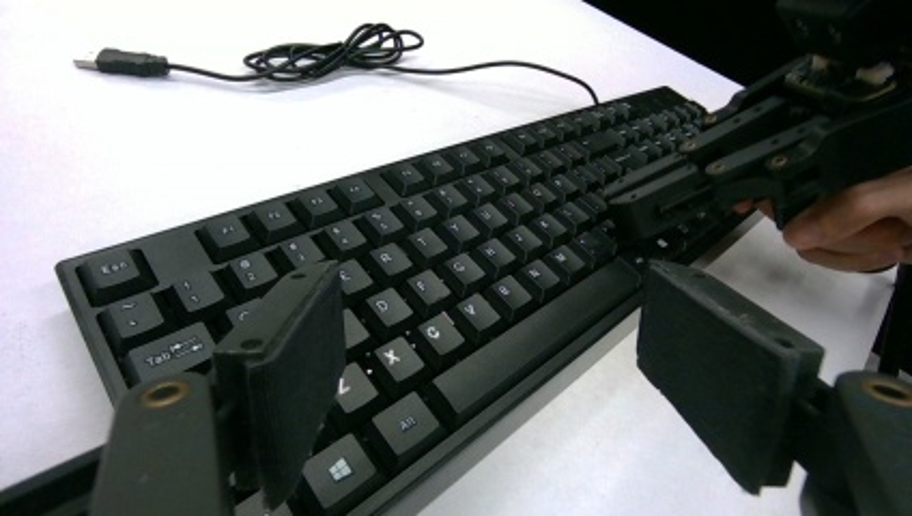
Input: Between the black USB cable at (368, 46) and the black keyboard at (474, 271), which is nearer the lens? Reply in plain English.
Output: Between the black keyboard at (474, 271) and the black USB cable at (368, 46), the one that comes first in depth is the black keyboard.
